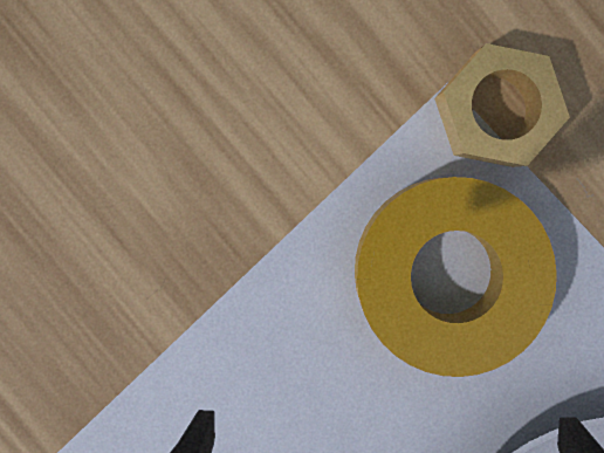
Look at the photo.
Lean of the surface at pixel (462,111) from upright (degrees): 90
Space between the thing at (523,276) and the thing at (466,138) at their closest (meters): 0.008
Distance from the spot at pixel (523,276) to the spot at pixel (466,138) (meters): 0.052
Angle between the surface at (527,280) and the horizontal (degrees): 0
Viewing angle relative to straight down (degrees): 3
